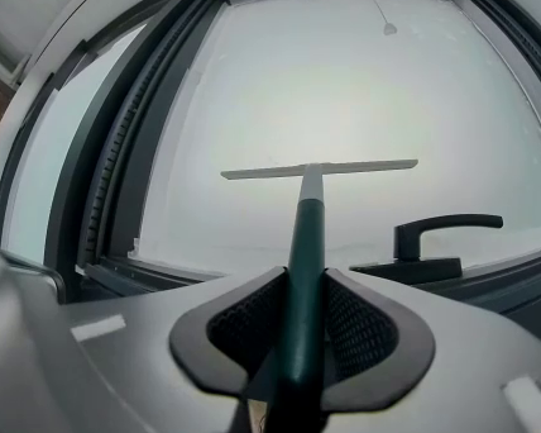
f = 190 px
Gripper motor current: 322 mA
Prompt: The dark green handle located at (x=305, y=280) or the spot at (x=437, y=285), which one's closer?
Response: The dark green handle located at (x=305, y=280)

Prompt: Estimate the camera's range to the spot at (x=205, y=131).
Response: 290mm

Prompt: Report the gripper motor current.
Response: The gripper motor current is 322 mA.

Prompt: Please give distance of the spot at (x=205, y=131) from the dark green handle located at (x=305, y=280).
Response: 283mm

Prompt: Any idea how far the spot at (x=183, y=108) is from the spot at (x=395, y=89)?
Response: 371mm

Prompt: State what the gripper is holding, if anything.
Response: The gripper is holding a tool by its dark green handle.

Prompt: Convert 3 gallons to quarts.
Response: 3 gallons is equal to 12 quarts.

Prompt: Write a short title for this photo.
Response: Wiping a frosted window

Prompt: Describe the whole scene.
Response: A gripper holds a T-shaped tool up in front of a large, pale window pane with dark framing. A black window handle is at the lower right, and a grey surface fills the bottom of the view.

